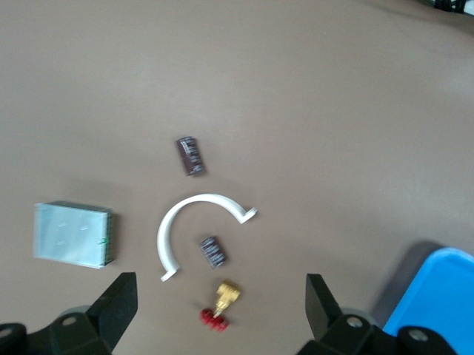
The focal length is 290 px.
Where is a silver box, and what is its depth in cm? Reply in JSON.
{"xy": [72, 234], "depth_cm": 49.2}
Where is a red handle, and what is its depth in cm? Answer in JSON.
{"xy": [215, 320], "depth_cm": 47.6}
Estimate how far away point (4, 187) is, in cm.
54.3
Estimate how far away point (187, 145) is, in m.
0.466
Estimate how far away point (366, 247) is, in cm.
46.8
